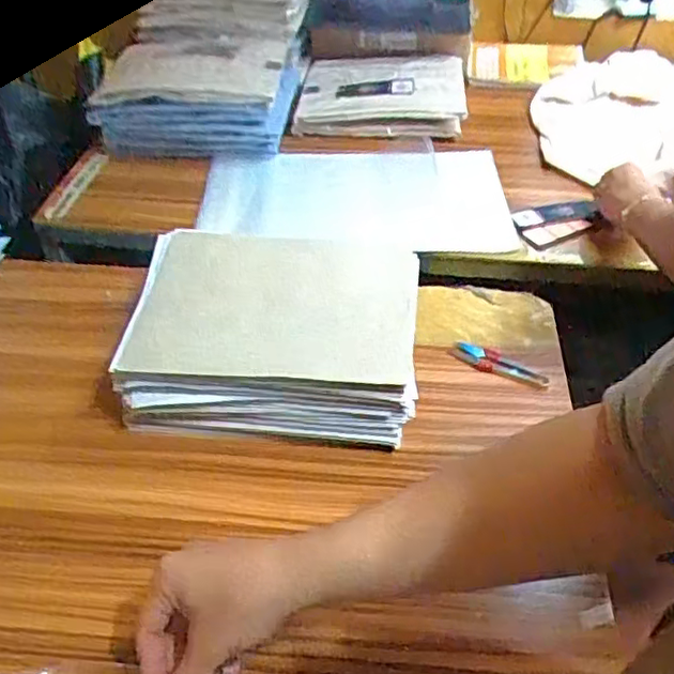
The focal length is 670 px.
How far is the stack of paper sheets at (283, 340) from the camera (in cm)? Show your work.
Opposite edges: (109, 365), (418, 390)
Real size ~ 30.3 cm
Size in the image = sqrt((418 - 109)**2 + (390 - 365)**2) = 310 px
Distance = focal length * real size / size in the image = 670 * 30.3 / 310 = 65.5 cm
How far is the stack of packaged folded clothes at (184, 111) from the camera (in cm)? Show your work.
Opposite edges: (90, 97), (291, 107)
Real size ~ 28.9 cm
Size in the image = sqrt((291 - 90)**2 + (107 - 97)**2) = 201 px
Distance = focal length * real size / size in the image = 670 * 28.9 / 201 = 96.3 cm
